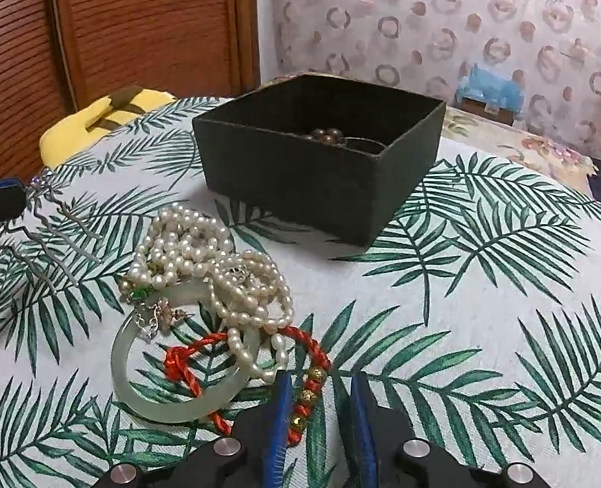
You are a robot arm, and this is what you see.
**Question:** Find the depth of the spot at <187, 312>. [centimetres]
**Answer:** Looks like 15.9 centimetres.

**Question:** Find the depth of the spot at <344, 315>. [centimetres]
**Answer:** Looks like 15.3 centimetres.

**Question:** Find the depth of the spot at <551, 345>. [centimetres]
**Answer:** Looks like 13.0 centimetres.

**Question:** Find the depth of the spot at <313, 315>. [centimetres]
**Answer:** Looks like 15.4 centimetres.

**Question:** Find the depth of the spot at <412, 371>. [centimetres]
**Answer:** Looks like 12.8 centimetres.

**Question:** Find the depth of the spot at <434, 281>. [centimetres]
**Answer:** Looks like 16.5 centimetres.

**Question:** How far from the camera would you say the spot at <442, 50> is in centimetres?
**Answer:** About 161.8 centimetres.

